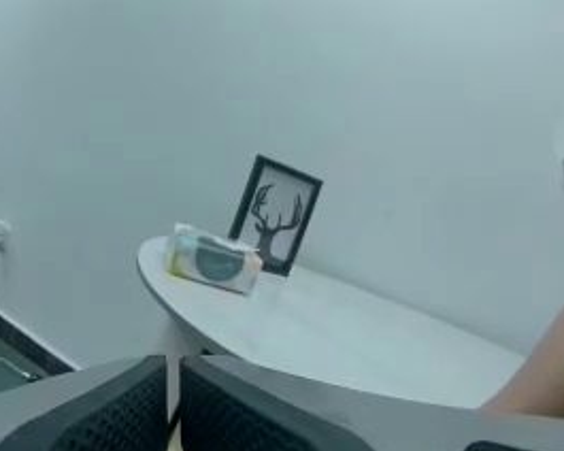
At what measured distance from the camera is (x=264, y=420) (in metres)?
0.076

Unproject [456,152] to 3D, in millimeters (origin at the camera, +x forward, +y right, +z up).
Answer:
(889, 487, 190)

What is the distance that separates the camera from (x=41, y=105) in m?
0.870

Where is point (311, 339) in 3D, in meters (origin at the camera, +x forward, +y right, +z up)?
(0.388, 0.039, -0.134)

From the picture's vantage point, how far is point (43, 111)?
872mm

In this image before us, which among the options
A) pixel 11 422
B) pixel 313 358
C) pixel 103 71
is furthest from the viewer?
pixel 103 71

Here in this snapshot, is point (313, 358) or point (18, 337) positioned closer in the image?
point (313, 358)

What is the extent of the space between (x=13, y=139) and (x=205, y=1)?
2.814ft

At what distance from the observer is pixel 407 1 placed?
2.838 feet

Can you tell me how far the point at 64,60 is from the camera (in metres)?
0.863

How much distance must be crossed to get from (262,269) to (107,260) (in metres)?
0.567

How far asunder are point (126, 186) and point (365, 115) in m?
0.717

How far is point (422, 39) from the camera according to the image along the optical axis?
34.32 inches

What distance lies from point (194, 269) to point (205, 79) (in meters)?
0.686

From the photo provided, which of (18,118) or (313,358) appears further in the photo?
(18,118)

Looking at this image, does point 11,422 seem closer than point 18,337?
Yes

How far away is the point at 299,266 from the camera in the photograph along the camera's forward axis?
0.847 meters

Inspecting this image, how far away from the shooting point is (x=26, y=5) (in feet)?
2.785

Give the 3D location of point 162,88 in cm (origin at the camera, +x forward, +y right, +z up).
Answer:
(87.2, -34.0, 41.9)

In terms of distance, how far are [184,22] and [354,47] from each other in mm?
517

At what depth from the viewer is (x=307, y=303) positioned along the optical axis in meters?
0.543

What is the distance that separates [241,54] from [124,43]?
39.8cm

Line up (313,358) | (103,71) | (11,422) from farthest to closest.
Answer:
(103,71) → (313,358) → (11,422)
